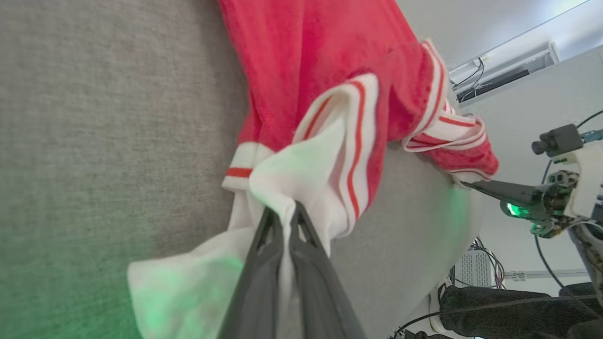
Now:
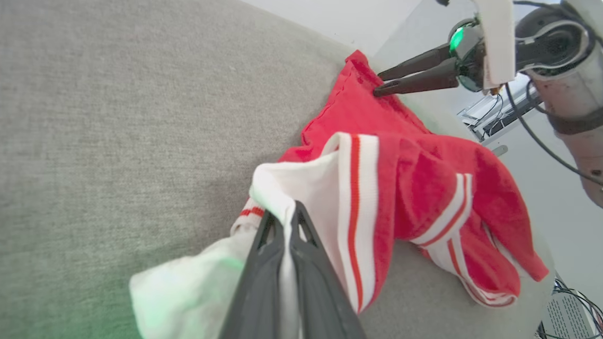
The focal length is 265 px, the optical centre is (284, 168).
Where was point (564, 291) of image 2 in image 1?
[479, 249]
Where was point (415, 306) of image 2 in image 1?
[371, 208]
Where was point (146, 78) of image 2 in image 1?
out of view
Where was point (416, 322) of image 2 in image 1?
[368, 220]
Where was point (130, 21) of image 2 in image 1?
out of view
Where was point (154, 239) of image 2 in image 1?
[136, 69]
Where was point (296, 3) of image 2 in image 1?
out of view
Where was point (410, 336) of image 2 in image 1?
[361, 229]
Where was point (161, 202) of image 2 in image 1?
[145, 34]
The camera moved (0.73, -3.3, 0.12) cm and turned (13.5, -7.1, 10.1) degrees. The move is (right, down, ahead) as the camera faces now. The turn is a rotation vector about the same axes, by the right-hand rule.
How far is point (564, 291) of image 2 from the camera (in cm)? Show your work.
Same point in image 1: (479, 249)
Lens distortion: too large to triangulate
Depth ~ 90.1 cm
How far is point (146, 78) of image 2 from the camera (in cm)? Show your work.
Same point in image 1: out of view, so can't triangulate
Depth ~ 14.9 cm
